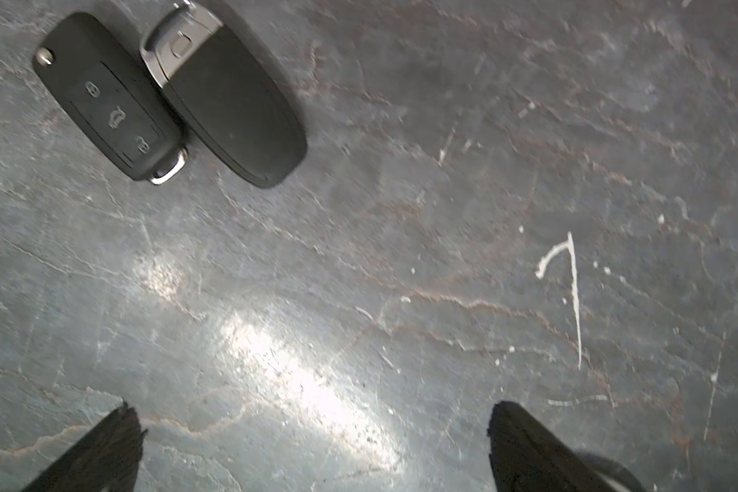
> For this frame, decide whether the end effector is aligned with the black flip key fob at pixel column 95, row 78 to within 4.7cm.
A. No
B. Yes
A
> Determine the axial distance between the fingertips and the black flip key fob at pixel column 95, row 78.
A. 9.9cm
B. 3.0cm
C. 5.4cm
A
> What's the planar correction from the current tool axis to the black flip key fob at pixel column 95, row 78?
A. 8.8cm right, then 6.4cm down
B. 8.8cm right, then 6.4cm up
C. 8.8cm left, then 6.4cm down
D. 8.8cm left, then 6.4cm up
D
